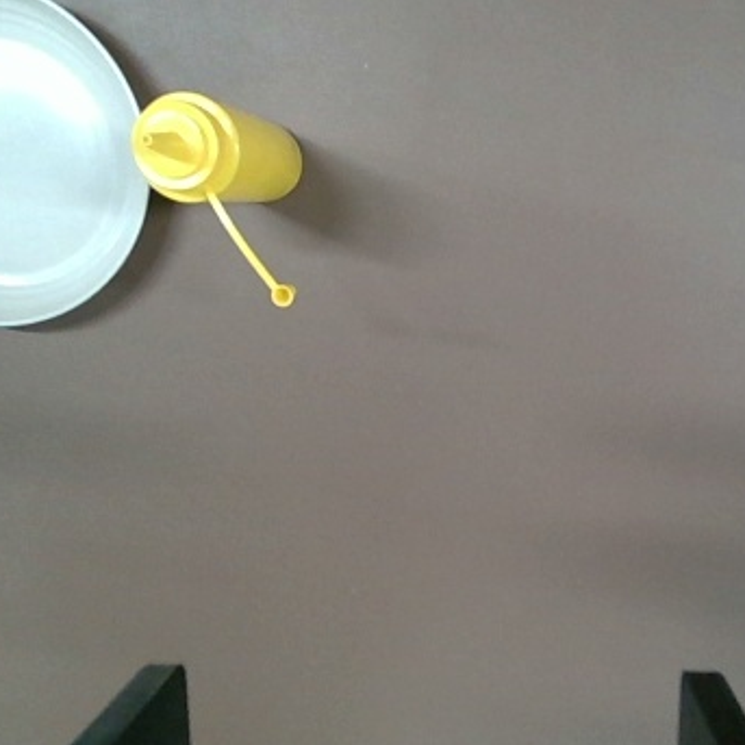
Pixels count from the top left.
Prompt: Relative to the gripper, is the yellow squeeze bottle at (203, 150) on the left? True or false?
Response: true

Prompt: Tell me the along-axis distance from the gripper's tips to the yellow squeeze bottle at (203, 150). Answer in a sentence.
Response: Along the tool axis, the yellow squeeze bottle at (203, 150) sits beyond the tool tip by 219 millimeters.

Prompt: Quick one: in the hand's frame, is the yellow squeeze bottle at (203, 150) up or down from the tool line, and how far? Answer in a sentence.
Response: The up/down move of the end effector in its own frame that lines it up with the yellow squeeze bottle at (203, 150) is 137 millimeters up.

